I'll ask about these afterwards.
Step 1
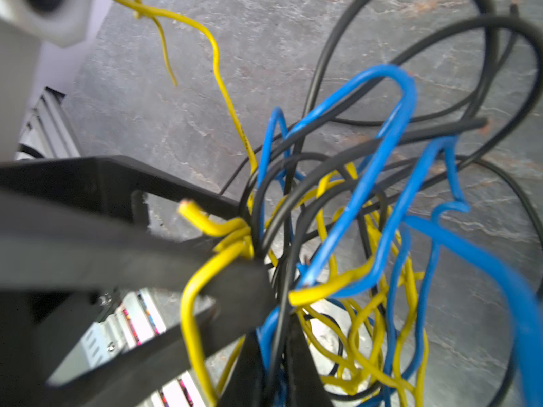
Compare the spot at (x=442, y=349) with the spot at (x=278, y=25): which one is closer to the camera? the spot at (x=442, y=349)
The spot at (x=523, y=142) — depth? 13.2 centimetres
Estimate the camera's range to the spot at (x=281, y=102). 20.5 centimetres
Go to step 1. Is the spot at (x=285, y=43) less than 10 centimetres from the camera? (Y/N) N
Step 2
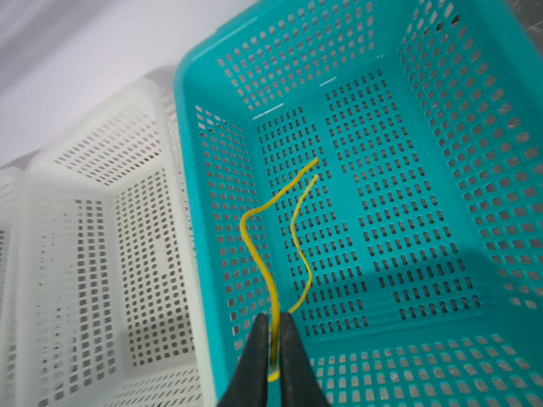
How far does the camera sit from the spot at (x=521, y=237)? 16.5 centimetres
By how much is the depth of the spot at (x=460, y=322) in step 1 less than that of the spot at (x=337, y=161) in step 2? 13.0 centimetres
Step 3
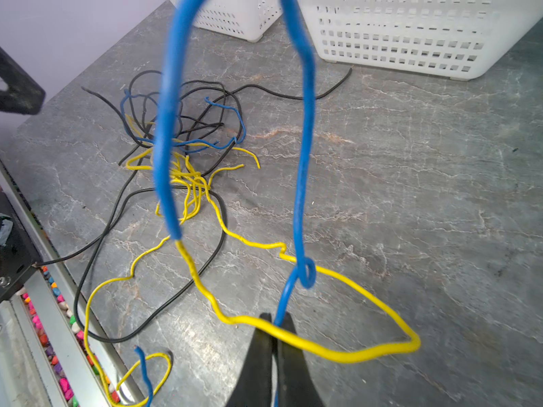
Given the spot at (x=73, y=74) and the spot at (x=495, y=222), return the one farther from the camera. the spot at (x=73, y=74)
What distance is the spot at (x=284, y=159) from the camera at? 26.5 centimetres
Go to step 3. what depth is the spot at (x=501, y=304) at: 16.6 centimetres
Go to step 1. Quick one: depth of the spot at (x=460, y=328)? 13.8 centimetres
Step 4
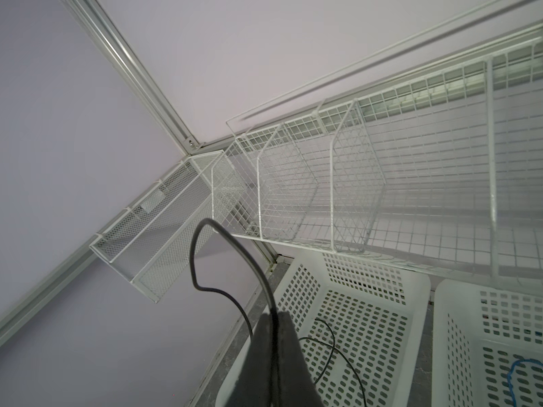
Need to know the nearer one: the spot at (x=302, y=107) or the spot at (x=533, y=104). the spot at (x=533, y=104)
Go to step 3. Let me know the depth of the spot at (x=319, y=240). 21.7 centimetres
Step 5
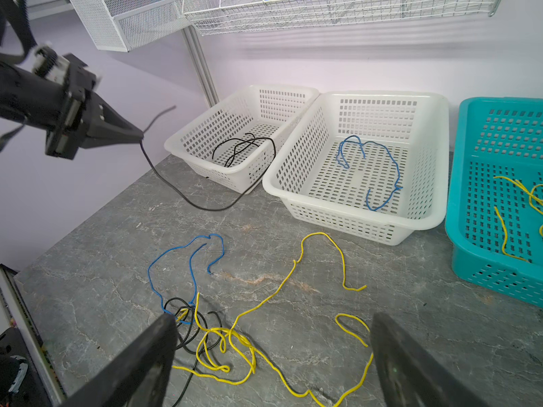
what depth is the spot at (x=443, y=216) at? 27.8 centimetres
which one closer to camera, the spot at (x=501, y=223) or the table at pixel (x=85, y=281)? the spot at (x=501, y=223)
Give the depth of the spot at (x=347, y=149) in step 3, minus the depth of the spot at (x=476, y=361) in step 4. -8.7 centimetres
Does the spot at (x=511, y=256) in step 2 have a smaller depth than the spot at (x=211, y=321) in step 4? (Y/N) Y
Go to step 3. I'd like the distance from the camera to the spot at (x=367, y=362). 17.2 centimetres
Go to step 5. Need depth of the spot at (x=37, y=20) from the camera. 47.0 centimetres
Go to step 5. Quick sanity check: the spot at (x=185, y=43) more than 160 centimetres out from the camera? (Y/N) N
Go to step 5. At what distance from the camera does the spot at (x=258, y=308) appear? 35.9 centimetres
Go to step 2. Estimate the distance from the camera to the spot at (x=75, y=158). 33.2 centimetres
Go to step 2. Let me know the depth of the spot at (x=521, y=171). 15.2 centimetres
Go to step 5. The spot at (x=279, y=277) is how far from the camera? 38.5 centimetres
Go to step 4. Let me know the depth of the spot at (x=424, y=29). 20.0 centimetres
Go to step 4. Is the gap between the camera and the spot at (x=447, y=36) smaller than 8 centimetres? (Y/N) N
